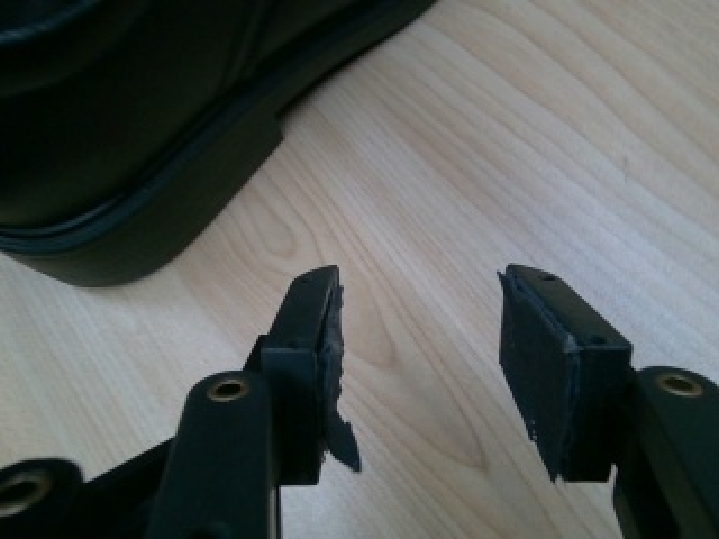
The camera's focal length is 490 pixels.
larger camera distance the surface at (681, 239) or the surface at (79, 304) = the surface at (79, 304)
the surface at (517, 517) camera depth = 135 millimeters
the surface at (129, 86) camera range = 122 millimeters
